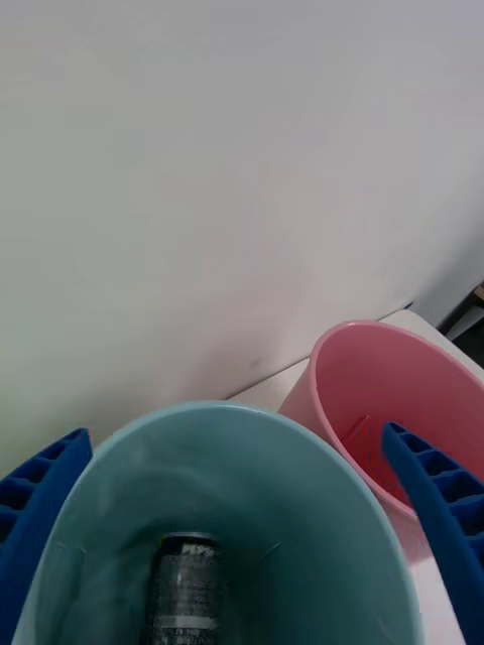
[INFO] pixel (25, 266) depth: 21.1 centimeters
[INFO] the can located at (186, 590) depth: 27.1 centimeters
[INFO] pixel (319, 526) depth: 24.0 centimeters
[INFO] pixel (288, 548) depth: 26.6 centimeters
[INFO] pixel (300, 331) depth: 52.5 centimeters
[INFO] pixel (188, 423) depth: 21.9 centimeters
